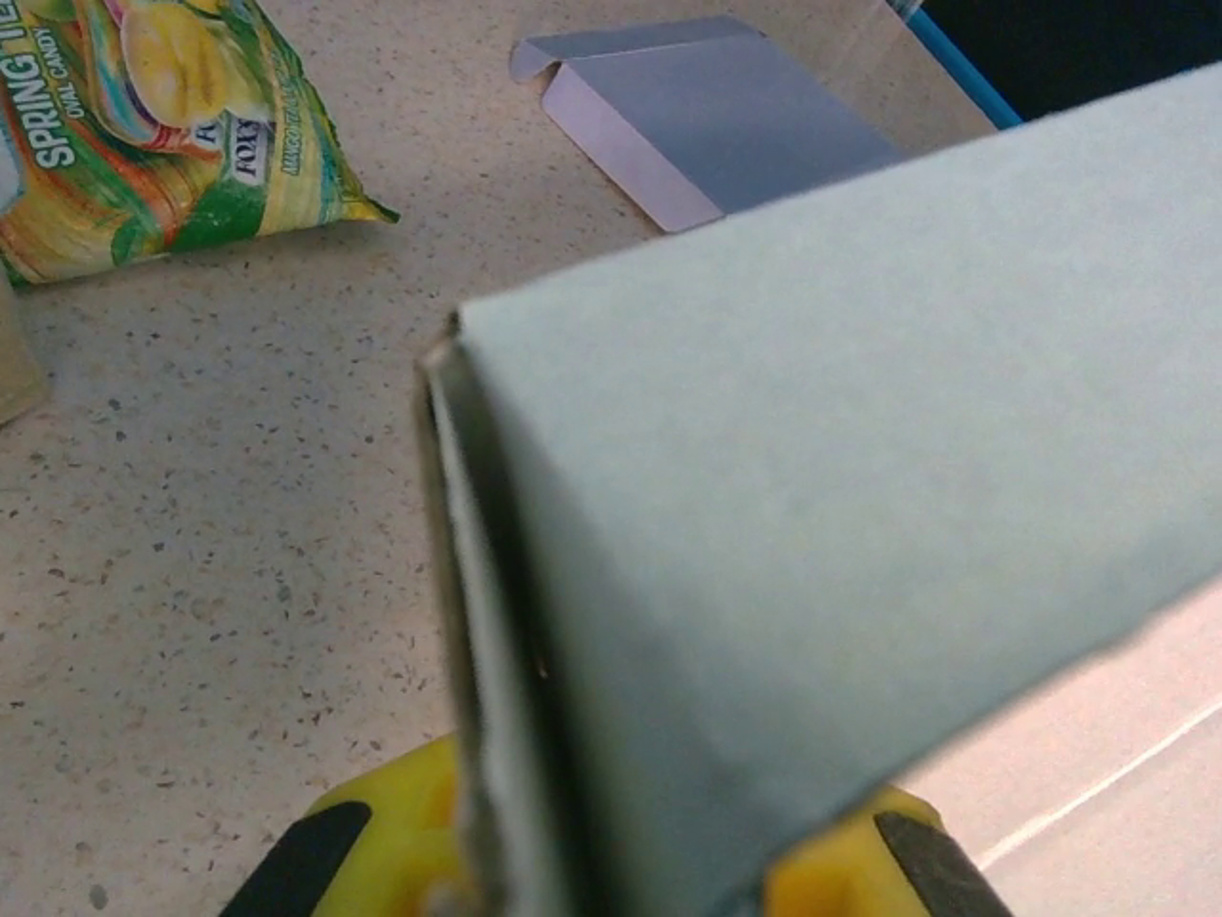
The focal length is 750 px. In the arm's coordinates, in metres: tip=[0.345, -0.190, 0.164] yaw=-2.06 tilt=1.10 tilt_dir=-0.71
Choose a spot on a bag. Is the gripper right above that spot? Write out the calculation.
Bag: pixel (155, 115)
Going straight down, the gripper lands at: (414, 848)
Error right in the picture ≈ -0.131 m
Error up in the picture ≈ 0.218 m
Picture right, in the arm's axes = (cos(yaw), sin(yaw)) = (cos(-2.06), sin(-2.06)) = (-0.470, -0.883)
Picture up, in the arm's axes = (-sin(yaw), cos(yaw)) = (0.883, -0.470)
Move = error right * picture right + error up * picture up = -0.131 * (-0.470, -0.883) + 0.218 * (0.883, -0.470) = (0.254, 0.013) m
Goal = tip + move = (0.345, -0.190) + (0.254, 0.013) = (0.599, -0.177) m
Distance to move = sqrt(0.254^2 + 0.013^2) = 0.254 m
Lined up (within 0.02 m)? 0.254 >= 0.02, so no
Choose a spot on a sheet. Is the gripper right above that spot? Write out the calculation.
Sheet: pixel (707, 106)
Going straight down, the gripper lands at: (414, 848)
Error right in the picture ≈ 0.107 m
Error up in the picture ≈ 0.395 m
Picture right, in the arm's axes = (cos(yaw), sin(yaw)) = (cos(-2.06), sin(-2.06)) = (-0.470, -0.883)
Picture up, in the arm's axes = (-sin(yaw), cos(yaw)) = (0.883, -0.470)
Move = error right * picture right + error up * picture up = 0.107 * (-0.470, -0.883) + 0.395 * (0.883, -0.470) = (0.298, -0.280) m
Goal = tip + move = (0.345, -0.190) + (0.298, -0.280) = (0.643, -0.470) m
Distance to move = sqrt(0.298^2 + (-0.280)^2) = 0.409 m
Lined up (within 0.02 m)? 0.409 >= 0.02, so no
